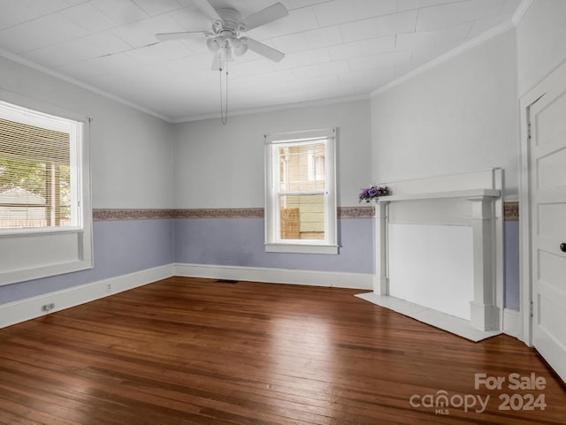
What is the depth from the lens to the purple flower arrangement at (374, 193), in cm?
409.4
